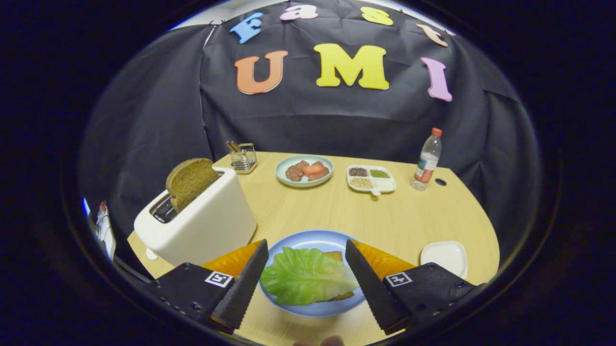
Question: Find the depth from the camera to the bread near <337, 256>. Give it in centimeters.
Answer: 23.2 cm

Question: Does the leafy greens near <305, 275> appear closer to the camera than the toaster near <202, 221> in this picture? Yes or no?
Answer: no

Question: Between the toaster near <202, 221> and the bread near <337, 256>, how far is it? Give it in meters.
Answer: 0.221 m

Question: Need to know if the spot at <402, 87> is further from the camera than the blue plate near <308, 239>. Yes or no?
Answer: yes

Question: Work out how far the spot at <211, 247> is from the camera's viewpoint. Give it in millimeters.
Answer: 164 mm

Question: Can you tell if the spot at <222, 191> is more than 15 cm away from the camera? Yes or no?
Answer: yes

